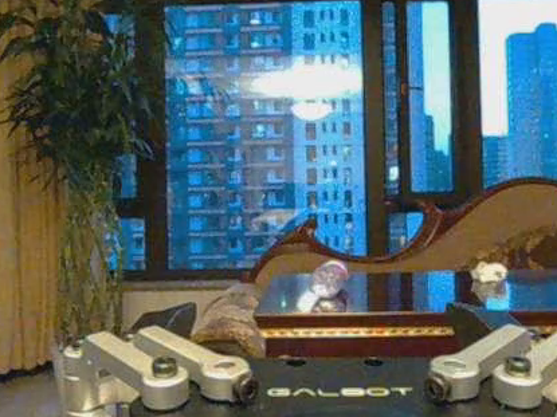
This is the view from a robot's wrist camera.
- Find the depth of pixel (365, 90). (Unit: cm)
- 317.2 centimetres.
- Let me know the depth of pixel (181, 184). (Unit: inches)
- 127.1 inches.
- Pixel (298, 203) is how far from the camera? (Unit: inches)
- 127.0 inches.
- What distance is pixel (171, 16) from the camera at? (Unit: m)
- 3.174 metres.
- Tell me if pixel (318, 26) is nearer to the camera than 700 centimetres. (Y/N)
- Y.
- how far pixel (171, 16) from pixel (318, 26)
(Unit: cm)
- 89.4 centimetres.
